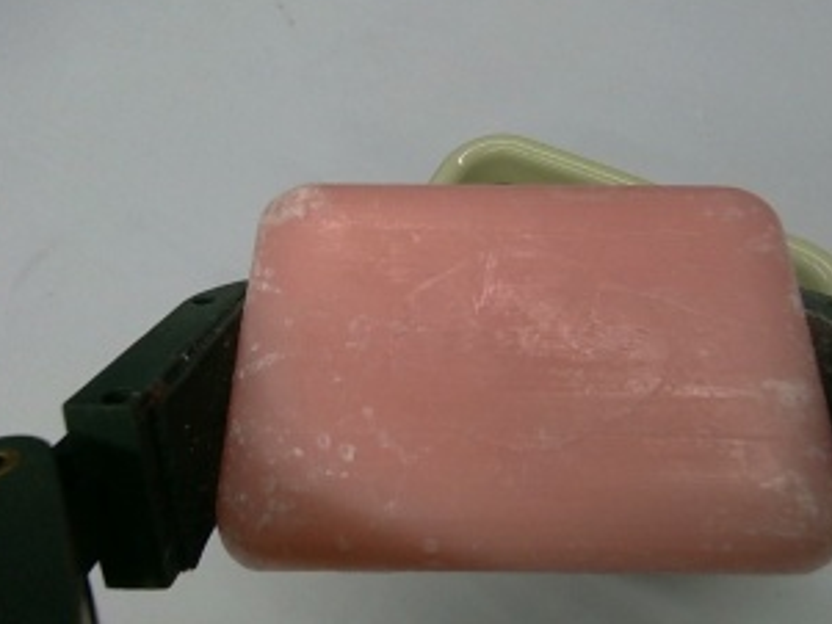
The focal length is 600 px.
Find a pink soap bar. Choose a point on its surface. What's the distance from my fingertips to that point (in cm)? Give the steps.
Where the fingertips would meet: at (508, 327), depth ~ 11.2 cm
Pink soap bar: at (529, 401), depth ~ 7.1 cm
Ahead = object depth - fingertip depth = 7.1 - 11.2 = -4.1 cm
Right of the fingertips ~ -0.1 cm
Down from the fingertips ~ 0.6 cm
Distance = sqrt(ahead**2 + right**2 + down**2) = sqrt((-4.1)**2 + (-0.1)**2 + 0.6**2) = 4.1 cm
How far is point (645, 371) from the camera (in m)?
0.072
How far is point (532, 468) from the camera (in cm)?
6.8
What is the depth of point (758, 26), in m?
0.235
